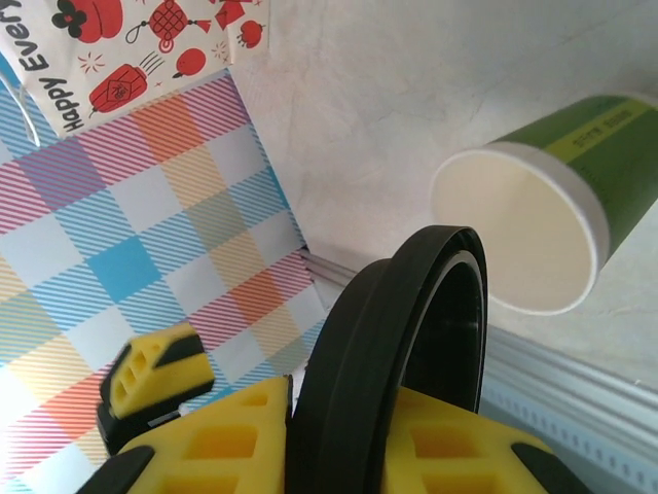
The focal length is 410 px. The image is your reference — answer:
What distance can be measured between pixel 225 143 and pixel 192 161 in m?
0.067

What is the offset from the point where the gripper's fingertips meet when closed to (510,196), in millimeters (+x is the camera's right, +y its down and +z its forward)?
(81, -58, 86)

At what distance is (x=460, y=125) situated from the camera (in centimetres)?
31.8

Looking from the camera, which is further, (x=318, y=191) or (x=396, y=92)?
(x=318, y=191)

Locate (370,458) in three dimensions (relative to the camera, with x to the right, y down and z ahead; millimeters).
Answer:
(7, 32, 61)

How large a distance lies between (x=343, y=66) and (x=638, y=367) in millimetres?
358

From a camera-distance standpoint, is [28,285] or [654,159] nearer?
[654,159]

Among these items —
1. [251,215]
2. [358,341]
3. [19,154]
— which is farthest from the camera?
[251,215]

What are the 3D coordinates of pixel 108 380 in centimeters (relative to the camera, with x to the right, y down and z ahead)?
(-11.9, 7.3, 22.1)

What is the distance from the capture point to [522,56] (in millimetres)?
249

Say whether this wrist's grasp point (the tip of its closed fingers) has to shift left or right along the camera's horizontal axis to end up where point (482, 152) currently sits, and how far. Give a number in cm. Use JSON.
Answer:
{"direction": "right", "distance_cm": 6.7}

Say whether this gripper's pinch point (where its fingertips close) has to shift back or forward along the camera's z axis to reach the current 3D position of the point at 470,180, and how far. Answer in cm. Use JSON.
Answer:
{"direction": "forward", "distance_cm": 10.2}

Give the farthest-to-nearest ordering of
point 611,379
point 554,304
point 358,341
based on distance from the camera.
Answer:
1. point 611,379
2. point 554,304
3. point 358,341

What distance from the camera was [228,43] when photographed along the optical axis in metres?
0.456

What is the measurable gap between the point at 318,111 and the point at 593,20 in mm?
315

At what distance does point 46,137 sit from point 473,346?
26.54 inches

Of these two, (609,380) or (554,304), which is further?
(609,380)

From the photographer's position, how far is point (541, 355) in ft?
1.237

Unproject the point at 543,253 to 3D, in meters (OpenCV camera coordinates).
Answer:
(0.098, 0.002, 0.180)

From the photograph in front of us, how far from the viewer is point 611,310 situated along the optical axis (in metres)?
0.289

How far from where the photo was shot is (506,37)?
25.2 cm

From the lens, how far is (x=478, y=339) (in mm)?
144

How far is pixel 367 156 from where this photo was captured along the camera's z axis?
44.7 centimetres

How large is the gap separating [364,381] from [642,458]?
16.05 inches

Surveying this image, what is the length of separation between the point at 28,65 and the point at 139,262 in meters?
0.393

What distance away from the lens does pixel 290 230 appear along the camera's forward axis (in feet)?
2.670

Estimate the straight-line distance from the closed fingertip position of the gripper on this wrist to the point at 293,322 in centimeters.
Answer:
76.7
